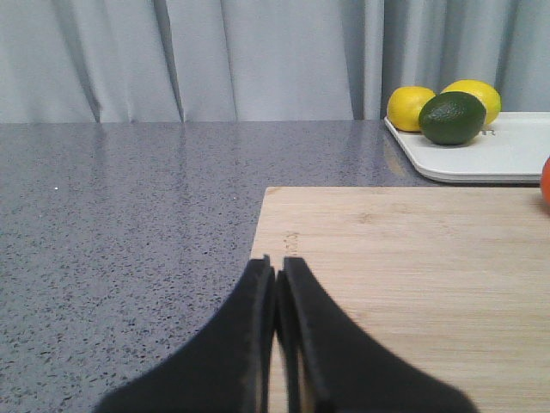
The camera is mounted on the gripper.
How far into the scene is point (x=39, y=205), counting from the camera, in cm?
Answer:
39.9 cm
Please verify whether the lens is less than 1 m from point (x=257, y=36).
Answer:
yes
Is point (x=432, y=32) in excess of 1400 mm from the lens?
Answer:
no
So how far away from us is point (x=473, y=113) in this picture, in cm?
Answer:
49.8 cm
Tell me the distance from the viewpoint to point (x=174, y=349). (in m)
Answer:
0.219 m
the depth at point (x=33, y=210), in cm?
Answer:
38.7 cm
